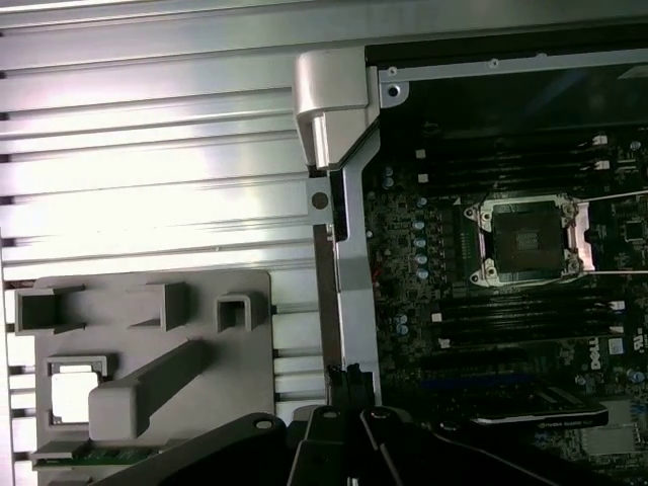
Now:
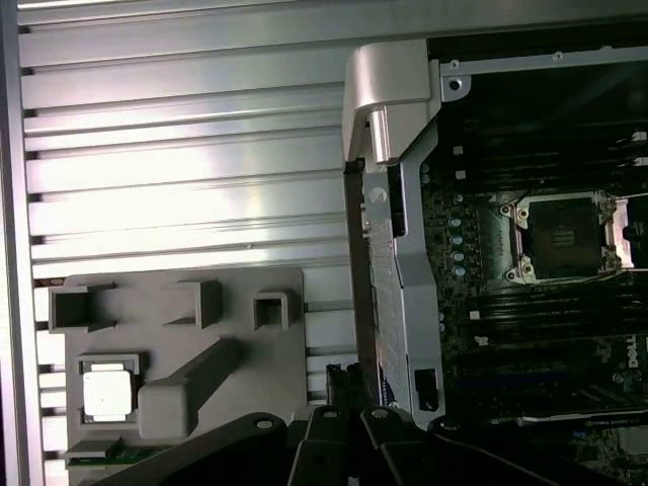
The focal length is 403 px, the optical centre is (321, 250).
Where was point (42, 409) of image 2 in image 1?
[12, 410]
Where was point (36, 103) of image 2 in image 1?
[9, 107]
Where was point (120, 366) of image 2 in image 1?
[89, 367]
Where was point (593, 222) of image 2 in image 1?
[556, 225]
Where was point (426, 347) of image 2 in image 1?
[364, 350]
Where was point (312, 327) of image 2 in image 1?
[280, 329]
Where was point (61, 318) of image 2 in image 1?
[27, 320]
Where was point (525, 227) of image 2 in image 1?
[489, 230]
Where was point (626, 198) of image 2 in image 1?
[587, 202]
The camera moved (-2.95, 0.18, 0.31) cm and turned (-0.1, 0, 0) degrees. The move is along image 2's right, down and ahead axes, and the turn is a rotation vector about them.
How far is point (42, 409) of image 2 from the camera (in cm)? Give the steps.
Match in image 1: (12, 410)
Lens distortion: small
Without the rotation = (12, 410) rotated by (0.1, 0, 0) degrees = (12, 409)
Shift in x = 12 - 42 = -30 px
Pixels from centre = 12 - 321 = -309 px
Depth = (focal length · move right - pixels from centre · move ahead) / shift = (403 · (-2.95) - (-309) · 0.31) / (-30) = (-1188.85 - (-95.79)) / (-30) = -1093.06 / (-30) = 36.4 cm
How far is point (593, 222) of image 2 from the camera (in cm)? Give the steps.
Match in image 1: (556, 225)
Lens distortion: small
Without the rotation = (556, 225) rotated by (0.1, 0, 0) degrees = (556, 224)
Shift in x = 556 - 593 = -37 px
Pixels from centre = 556 - 321 = 235 px
Depth = (focal length · move right - pixels from centre · move ahead) / shift = (403 · (-2.95) - 235 · 0.31) / (-37) = (-1188.85 - 72.85) / (-37) = -1261.7 / (-37) = 34.1 cm
